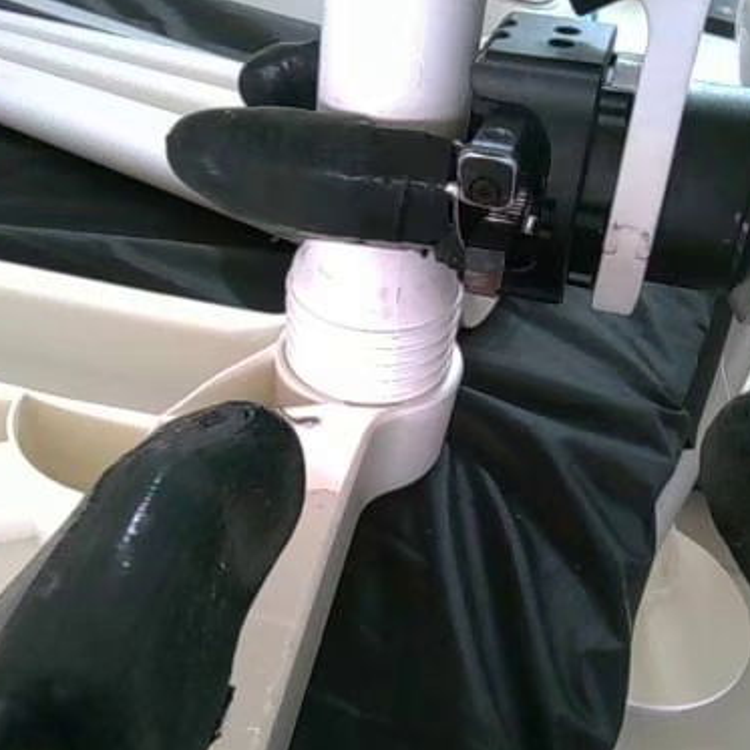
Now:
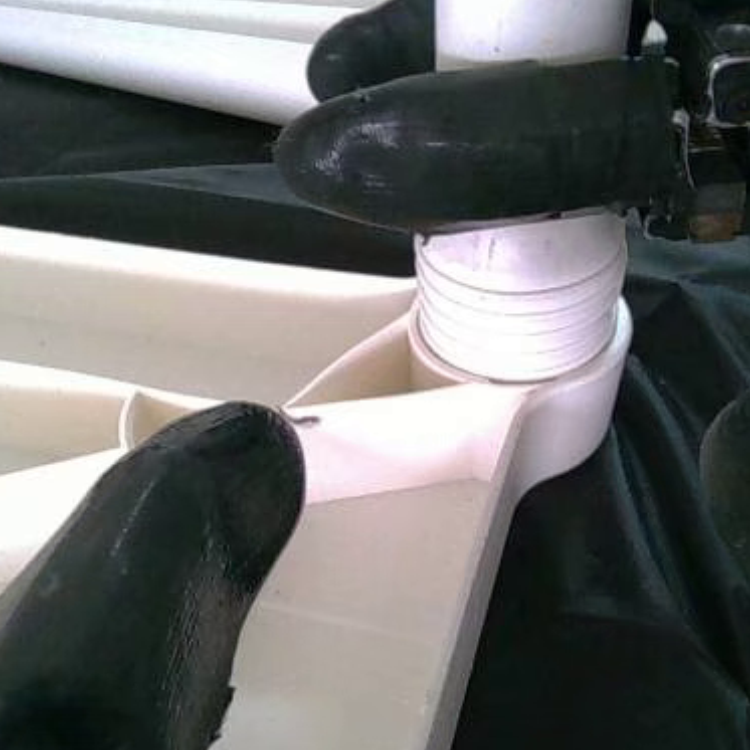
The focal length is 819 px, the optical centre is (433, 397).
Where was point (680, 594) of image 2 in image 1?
[515, 723]
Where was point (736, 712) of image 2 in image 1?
out of view
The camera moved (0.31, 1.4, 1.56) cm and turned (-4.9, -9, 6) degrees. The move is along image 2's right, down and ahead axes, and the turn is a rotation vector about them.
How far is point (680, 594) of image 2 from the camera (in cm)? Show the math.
In image 1: (515, 723)
Lens distortion: small
Corrected for the turn = (515, 723) rotated by (4.9, 9, -6) degrees = (674, 636)
Parallax in y = 636 - 594 = 42 px
Pixels from centre = 636 - 397 = 239 px
Depth = (focal length * move down - pixels from centre * move ahead) / parallax = (819 * 1.4 - 239 * 1.56) / 42 = (1146.6 - 372.84) / 42 = 773.76 / 42 = 18.4 cm
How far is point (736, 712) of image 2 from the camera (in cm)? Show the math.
In image 1: out of view, so can't triangulate
Depth ≈ 16.4 cm
